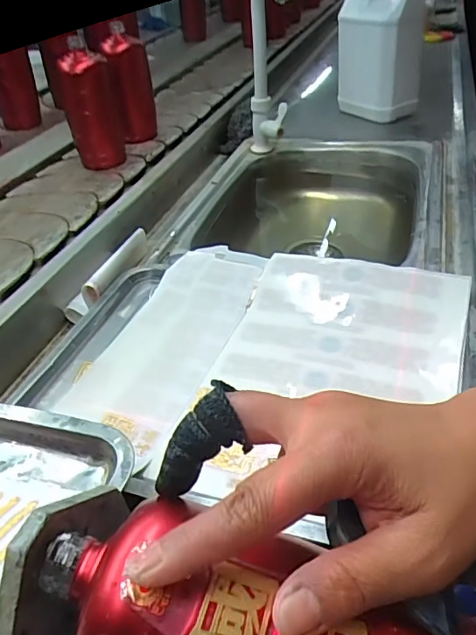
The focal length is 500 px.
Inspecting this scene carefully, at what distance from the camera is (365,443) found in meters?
0.19

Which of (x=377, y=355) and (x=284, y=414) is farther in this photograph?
(x=377, y=355)

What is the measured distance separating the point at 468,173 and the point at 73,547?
73.2 centimetres

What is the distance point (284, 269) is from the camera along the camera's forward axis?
552 mm

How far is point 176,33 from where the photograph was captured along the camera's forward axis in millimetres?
1712

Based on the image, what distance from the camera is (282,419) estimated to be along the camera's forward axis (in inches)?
8.35

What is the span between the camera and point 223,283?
0.56m

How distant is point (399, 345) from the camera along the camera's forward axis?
454 mm

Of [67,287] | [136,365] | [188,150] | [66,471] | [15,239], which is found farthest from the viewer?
[188,150]

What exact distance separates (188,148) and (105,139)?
0.463 feet

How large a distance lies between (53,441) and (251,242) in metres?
0.72

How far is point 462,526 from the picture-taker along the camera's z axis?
0.18 meters

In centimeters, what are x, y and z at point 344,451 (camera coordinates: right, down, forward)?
(3.9, 5.0, 18.4)

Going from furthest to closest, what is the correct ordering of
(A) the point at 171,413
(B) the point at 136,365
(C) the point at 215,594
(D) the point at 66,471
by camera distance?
(B) the point at 136,365 → (A) the point at 171,413 → (D) the point at 66,471 → (C) the point at 215,594

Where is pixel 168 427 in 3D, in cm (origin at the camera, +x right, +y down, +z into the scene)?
(-5.8, 9.1, 41.6)

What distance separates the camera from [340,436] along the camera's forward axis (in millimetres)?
187

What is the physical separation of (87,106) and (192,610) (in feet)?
2.50

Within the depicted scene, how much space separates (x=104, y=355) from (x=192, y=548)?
0.34 m

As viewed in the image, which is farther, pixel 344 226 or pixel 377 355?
pixel 344 226

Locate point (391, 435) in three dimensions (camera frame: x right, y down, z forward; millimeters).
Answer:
(59, 45, 193)

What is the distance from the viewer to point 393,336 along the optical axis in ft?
1.52

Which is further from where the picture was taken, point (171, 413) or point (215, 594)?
point (171, 413)

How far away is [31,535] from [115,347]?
30.0 cm
